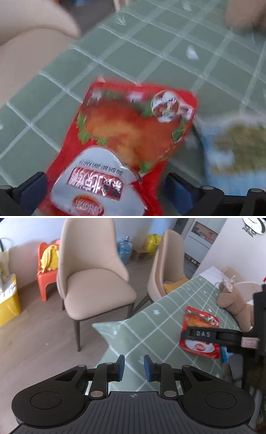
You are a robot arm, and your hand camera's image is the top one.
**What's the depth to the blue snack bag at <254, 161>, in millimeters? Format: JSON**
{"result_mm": 154}

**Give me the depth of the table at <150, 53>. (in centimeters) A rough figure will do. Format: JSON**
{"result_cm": 25}

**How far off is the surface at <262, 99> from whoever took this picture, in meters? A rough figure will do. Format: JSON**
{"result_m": 0.21}

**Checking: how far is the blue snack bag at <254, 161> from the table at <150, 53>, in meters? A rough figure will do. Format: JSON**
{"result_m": 0.16}

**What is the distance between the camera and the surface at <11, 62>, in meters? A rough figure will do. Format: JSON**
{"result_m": 0.72}

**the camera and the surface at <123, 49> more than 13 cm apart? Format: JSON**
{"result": true}

